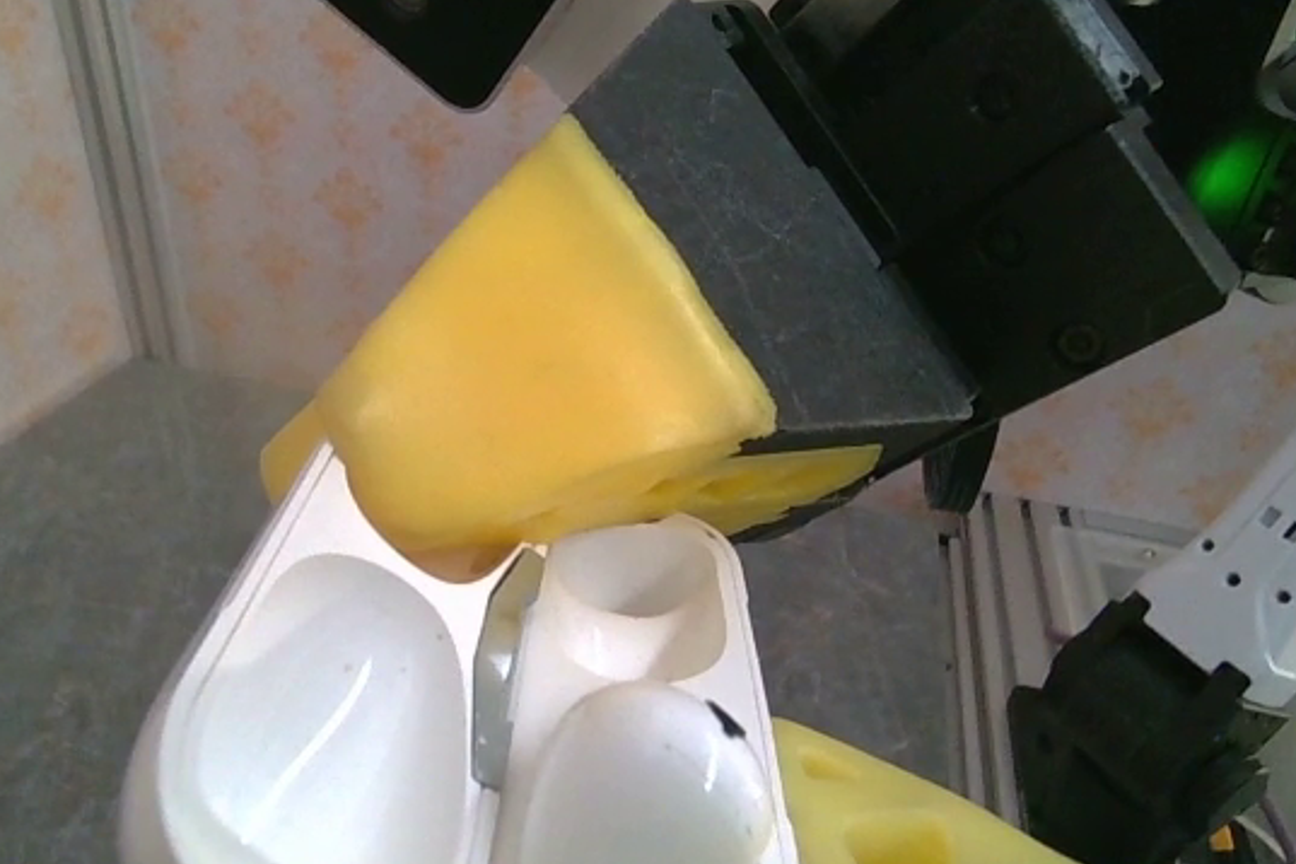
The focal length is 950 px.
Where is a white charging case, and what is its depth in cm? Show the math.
Position in the image: (314, 831)
Edge pixels: (147, 718), (771, 743)
Apparent size = sqrt((771 - 147)**2 + (743 - 718)**2) = 625 px
Physical size ~ 4.2 cm
Depth = focal length * physical size / apparent size = 950 * 4.2 / 625 = 6.4 cm
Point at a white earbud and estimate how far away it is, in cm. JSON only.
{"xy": [652, 804], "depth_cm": 5.7}
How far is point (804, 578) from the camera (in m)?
0.659
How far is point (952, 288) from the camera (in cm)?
12.3
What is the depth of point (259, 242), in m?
0.808
